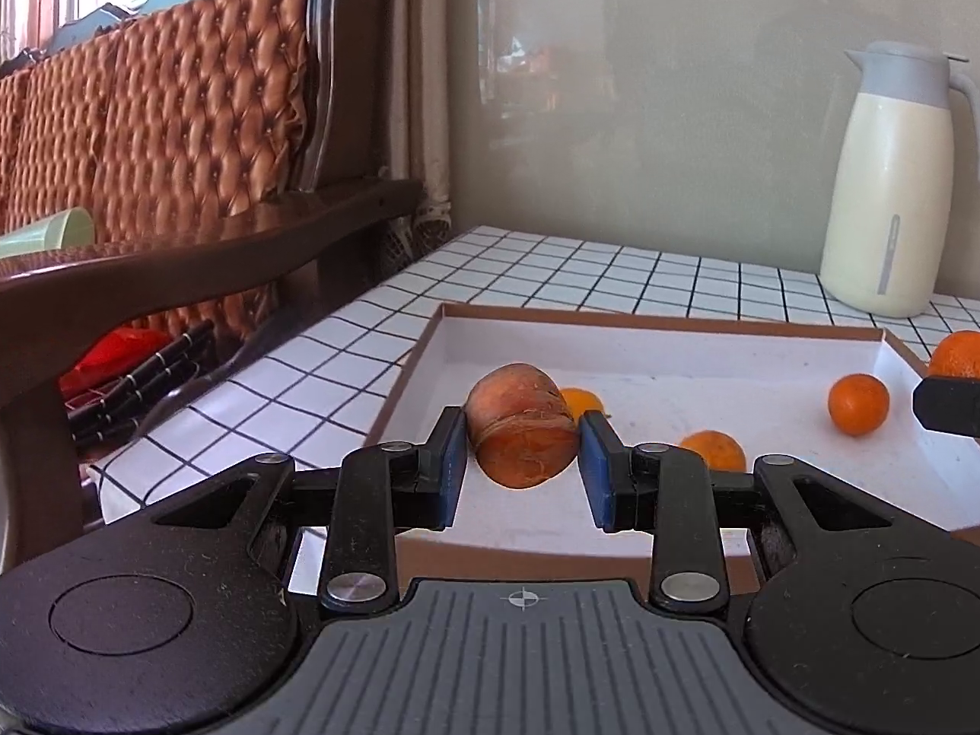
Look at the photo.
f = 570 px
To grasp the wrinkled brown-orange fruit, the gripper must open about 0.026 m.
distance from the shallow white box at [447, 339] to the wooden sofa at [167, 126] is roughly 0.579 m
